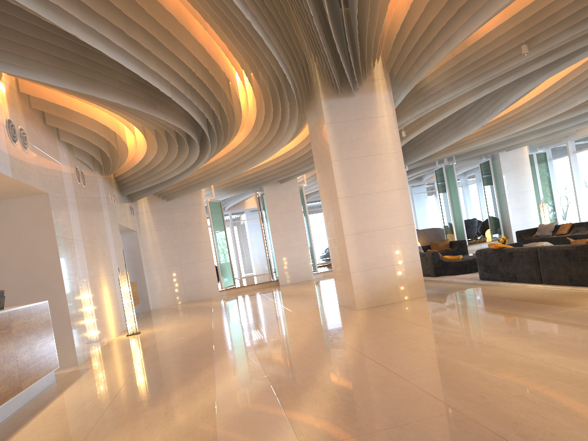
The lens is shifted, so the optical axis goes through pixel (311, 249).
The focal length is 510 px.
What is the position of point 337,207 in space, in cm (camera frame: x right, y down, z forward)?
(44, -70, 848)

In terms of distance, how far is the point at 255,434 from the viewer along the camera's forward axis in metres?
3.38

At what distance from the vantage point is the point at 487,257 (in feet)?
29.8

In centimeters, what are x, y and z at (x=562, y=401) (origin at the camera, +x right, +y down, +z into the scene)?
(150, 91, 305)

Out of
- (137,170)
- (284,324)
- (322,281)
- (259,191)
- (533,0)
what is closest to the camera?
(533,0)

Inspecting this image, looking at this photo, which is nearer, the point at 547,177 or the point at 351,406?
the point at 351,406

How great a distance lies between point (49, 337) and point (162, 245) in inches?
434

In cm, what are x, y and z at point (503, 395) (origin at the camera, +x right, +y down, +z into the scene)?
(126, 95, 333)

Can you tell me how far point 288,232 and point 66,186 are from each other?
9.87 meters

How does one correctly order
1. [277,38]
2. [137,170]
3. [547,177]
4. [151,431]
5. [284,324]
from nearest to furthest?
1. [151,431]
2. [277,38]
3. [284,324]
4. [137,170]
5. [547,177]

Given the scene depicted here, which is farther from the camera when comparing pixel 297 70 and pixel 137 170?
pixel 137 170

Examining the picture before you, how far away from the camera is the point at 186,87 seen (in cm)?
738

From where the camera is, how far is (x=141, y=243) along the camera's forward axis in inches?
677

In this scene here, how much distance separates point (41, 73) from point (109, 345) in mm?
5239

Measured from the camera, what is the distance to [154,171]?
512 inches

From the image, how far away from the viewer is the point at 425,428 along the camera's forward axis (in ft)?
9.86

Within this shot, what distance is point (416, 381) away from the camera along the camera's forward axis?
395 cm

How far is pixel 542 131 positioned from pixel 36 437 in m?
16.8

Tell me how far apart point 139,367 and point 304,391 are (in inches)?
126

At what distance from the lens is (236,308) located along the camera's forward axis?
40.5 feet

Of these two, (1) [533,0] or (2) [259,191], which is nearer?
(1) [533,0]

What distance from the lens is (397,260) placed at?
8.56m

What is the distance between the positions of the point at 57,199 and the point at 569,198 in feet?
61.1
